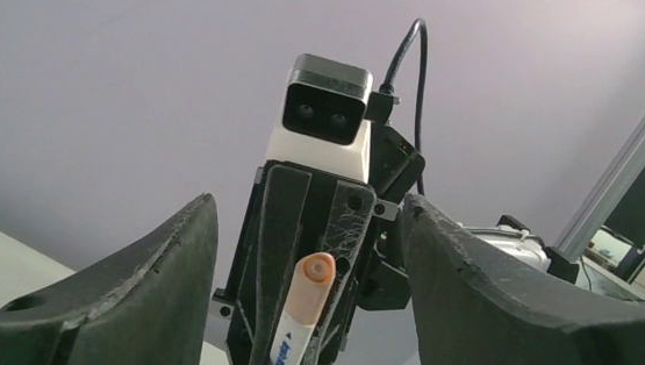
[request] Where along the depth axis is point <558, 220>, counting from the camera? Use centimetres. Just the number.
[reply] 83.1
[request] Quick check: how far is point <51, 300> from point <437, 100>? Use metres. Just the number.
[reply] 0.753
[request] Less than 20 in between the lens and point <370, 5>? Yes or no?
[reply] No.
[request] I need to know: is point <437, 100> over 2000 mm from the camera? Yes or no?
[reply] No.
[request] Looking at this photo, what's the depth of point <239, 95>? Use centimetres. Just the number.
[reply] 78.1
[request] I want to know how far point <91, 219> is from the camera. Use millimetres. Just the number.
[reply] 829
